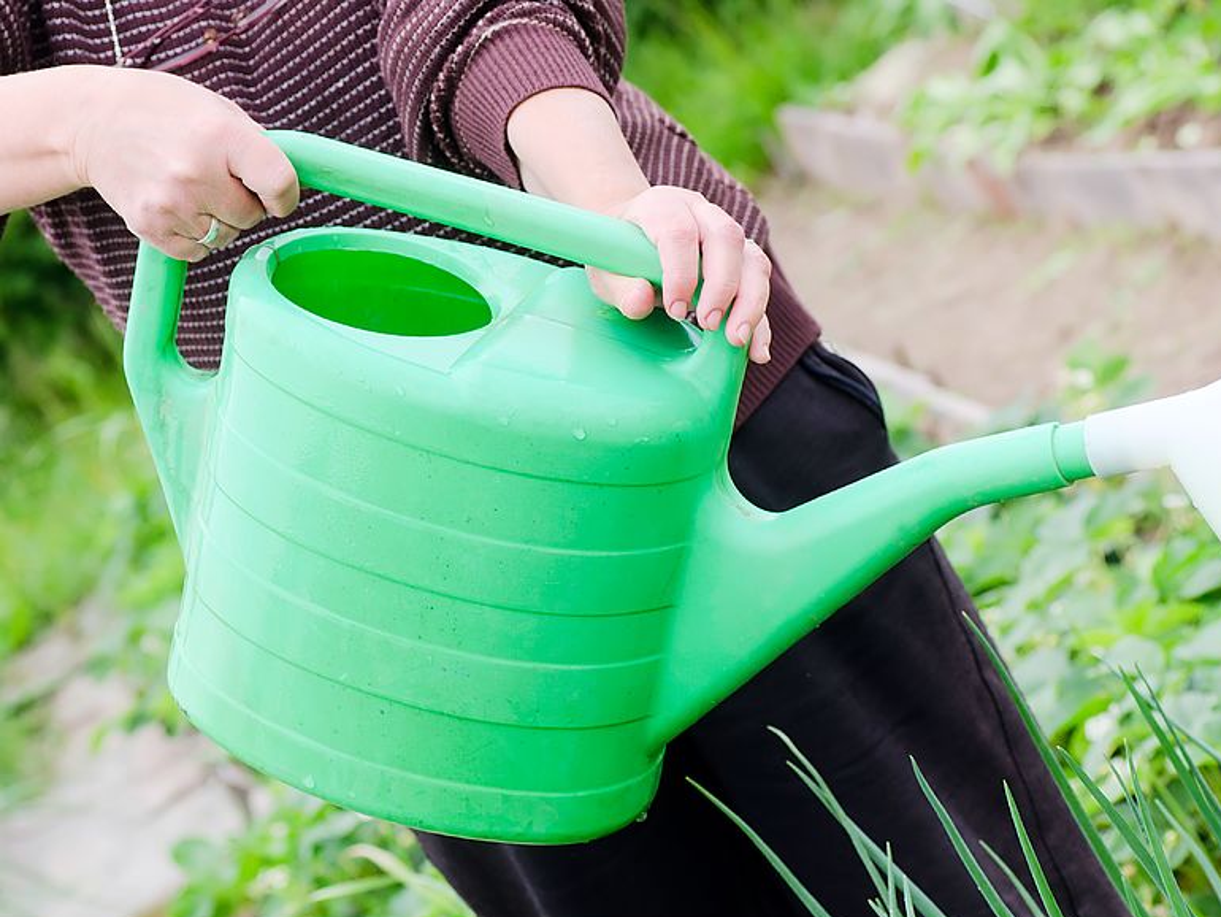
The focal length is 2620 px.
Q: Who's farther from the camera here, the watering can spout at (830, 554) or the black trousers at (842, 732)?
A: black trousers
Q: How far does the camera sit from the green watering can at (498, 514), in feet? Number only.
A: 4.2
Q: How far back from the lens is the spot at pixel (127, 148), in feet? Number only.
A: 4.2
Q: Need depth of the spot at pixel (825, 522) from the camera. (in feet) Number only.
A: 4.4
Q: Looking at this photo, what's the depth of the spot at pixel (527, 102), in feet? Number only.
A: 4.6
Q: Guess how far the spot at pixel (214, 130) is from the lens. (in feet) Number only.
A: 4.2
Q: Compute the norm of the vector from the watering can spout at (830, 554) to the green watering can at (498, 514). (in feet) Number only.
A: 0.6
